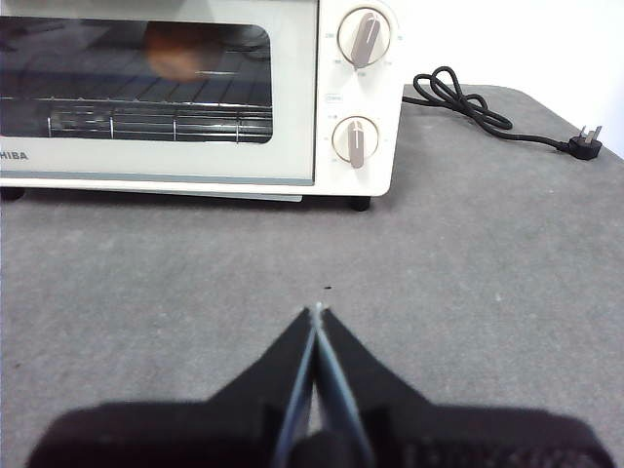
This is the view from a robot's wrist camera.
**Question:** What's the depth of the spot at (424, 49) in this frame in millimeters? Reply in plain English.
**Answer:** The camera is 744 millimeters from the spot at (424, 49).

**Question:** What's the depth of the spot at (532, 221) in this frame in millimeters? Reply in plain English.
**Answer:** The camera is 408 millimeters from the spot at (532, 221).

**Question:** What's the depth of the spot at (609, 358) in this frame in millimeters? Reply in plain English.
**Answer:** The camera is 276 millimeters from the spot at (609, 358).

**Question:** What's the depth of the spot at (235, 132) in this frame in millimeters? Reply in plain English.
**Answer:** The camera is 348 millimeters from the spot at (235, 132).

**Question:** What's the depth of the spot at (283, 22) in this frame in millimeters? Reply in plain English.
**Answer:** The camera is 300 millimeters from the spot at (283, 22).

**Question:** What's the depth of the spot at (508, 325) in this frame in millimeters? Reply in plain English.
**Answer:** The camera is 296 millimeters from the spot at (508, 325).

